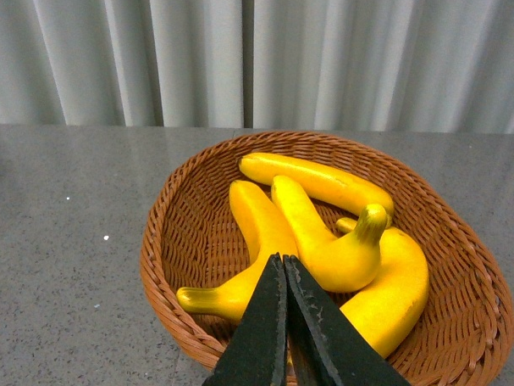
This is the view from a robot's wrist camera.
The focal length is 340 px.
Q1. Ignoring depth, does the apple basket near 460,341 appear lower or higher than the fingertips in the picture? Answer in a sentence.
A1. In the picture, the apple basket near 460,341 appears lower than the fingertips.

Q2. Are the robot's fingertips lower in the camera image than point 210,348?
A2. No.

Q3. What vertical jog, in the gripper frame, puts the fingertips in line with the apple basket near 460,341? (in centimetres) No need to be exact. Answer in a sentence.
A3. In the tool frame, the vertical correction needed to align with the apple basket near 460,341 is 11 cm down.

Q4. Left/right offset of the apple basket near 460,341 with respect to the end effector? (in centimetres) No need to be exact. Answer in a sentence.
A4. The side offset from the fingertips to the apple basket near 460,341 works out to 12 cm right.

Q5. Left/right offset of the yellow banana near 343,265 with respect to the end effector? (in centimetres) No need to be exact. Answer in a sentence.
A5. The side offset from the fingertips to the yellow banana near 343,265 works out to 6 cm right.

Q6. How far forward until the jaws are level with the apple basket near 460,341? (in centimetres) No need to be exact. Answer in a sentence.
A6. Moving straight along its axis, the tool tip reaches the level of the apple basket near 460,341 after 5 cm.

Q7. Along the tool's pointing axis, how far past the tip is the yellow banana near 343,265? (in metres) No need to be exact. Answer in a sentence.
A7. Looking down the gripper's axis, the fingertips are behind the yellow banana near 343,265 by 0.09 m.

